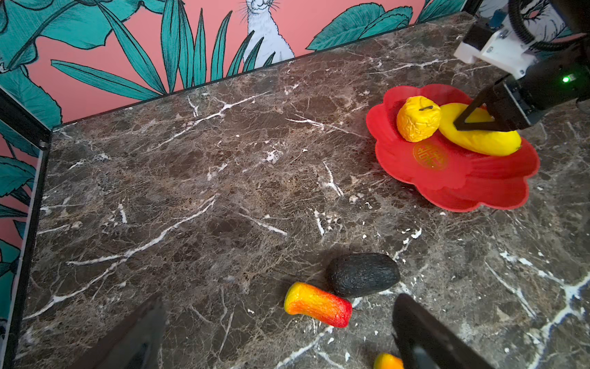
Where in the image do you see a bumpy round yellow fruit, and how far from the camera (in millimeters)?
(417,118), 399 millimeters

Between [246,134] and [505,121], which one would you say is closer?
[505,121]

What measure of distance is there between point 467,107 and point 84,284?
0.617m

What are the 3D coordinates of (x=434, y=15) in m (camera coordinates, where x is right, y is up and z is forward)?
(0.414, 0.471, 0.701)

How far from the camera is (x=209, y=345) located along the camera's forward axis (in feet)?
0.940

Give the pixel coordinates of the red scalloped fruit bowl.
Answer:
(472, 188)

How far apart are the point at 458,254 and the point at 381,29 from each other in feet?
1.909

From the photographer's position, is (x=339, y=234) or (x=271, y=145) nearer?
(x=339, y=234)

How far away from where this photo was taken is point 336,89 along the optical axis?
53.5 cm

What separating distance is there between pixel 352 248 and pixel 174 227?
0.277 metres

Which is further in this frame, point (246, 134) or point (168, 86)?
point (168, 86)

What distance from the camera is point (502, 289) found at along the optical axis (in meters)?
0.335

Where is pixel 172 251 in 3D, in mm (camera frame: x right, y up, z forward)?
(-186, -93, 340)

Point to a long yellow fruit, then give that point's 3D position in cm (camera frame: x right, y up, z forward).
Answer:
(482, 141), at (29.1, 6.3, 37.9)

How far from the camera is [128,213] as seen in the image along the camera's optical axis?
1.204ft

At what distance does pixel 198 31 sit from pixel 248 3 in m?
0.118

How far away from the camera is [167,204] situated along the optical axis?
37.6 centimetres

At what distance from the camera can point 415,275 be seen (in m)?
0.338

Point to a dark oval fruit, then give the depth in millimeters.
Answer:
(363, 273), 302 millimeters

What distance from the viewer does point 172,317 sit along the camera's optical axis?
0.298m

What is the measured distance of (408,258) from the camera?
0.349 m
